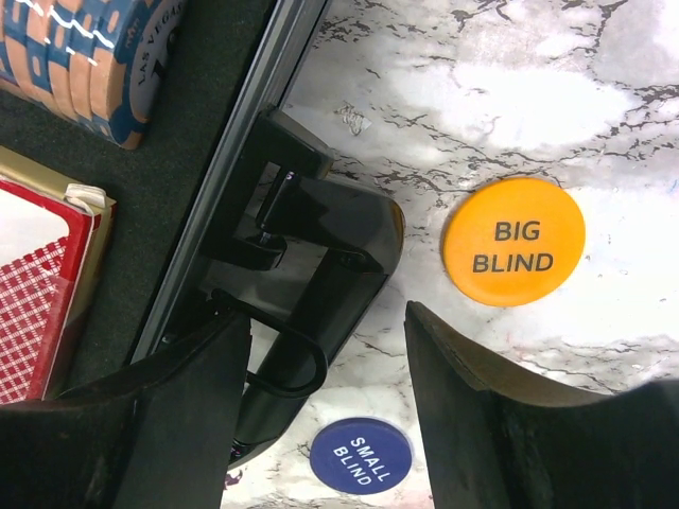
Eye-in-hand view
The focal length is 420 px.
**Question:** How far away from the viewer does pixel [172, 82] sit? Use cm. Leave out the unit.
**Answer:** 8

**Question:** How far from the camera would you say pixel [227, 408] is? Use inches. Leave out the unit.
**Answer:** 5

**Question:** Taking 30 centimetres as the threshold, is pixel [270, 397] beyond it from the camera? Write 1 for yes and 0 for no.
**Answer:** 0

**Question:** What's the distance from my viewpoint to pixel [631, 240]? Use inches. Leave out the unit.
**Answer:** 6

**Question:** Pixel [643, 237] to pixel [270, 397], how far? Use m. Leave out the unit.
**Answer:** 0.15

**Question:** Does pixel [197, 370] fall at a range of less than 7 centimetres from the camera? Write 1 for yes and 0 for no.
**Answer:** 0

